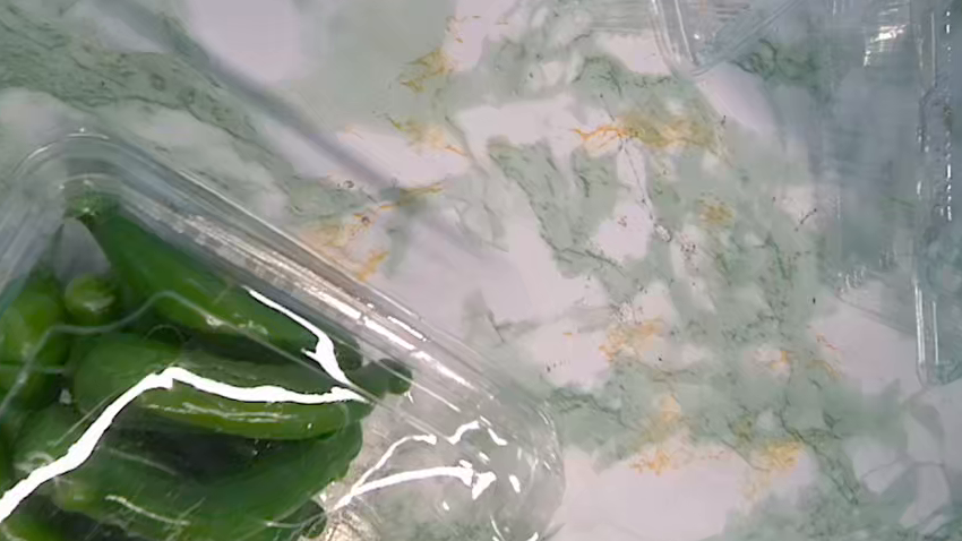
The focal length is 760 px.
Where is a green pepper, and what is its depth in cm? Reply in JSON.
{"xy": [121, 358], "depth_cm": 19.8}
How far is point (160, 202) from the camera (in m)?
0.23
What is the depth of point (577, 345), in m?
0.31
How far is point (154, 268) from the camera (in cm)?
20.6
